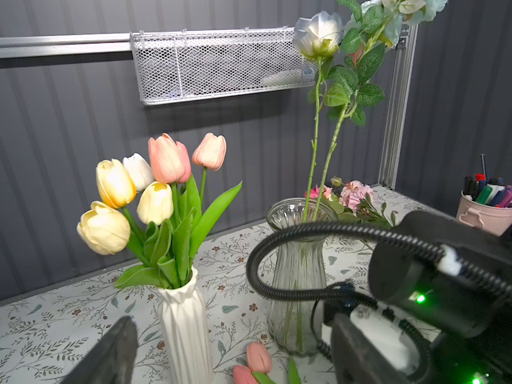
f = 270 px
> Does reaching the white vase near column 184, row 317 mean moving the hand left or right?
left
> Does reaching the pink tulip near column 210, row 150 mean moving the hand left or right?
left
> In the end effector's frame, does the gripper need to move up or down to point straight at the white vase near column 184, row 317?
down
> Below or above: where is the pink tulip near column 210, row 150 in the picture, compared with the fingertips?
above
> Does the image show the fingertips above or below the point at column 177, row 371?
above
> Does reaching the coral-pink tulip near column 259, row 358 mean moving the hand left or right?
right
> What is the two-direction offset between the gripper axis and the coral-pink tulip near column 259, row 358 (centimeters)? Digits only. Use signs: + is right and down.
(4.0, 29.6)
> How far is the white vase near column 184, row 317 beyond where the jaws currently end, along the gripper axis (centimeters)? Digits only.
16.0
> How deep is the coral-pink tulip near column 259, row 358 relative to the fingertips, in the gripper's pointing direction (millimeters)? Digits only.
166
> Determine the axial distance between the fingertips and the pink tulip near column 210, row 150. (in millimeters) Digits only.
234
